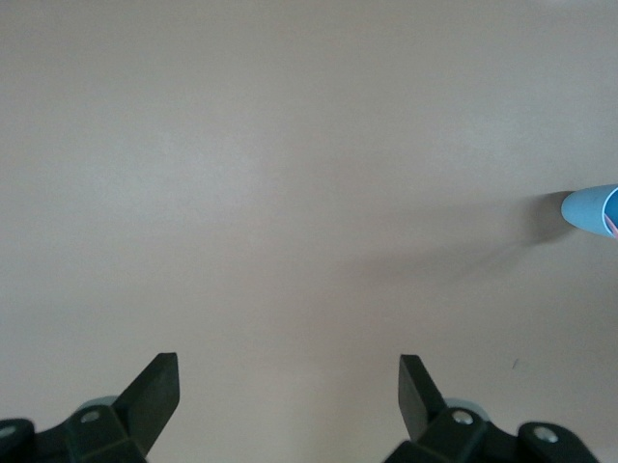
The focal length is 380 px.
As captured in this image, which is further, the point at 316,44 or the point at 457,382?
the point at 457,382

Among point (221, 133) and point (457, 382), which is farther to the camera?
point (457, 382)

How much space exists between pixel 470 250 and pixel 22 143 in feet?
2.426

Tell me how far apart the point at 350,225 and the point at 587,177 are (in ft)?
1.272

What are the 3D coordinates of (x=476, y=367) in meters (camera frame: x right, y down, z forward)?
(0.280, 0.226, 0.634)

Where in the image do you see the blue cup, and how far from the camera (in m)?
(594, 208), 0.515 m

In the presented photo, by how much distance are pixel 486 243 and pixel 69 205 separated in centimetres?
68.1

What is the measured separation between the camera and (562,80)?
1.887 ft

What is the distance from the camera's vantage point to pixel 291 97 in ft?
1.903

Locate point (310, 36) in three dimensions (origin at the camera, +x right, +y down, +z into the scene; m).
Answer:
(-0.002, -0.305, 0.568)

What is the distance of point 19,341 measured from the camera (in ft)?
2.070

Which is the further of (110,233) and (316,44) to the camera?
(110,233)

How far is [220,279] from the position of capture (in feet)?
2.021

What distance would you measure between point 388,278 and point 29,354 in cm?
62.3

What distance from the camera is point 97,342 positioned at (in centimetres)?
63.1

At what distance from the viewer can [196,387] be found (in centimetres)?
64.0

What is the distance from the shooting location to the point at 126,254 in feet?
2.006

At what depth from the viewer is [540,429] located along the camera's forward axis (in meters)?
0.097
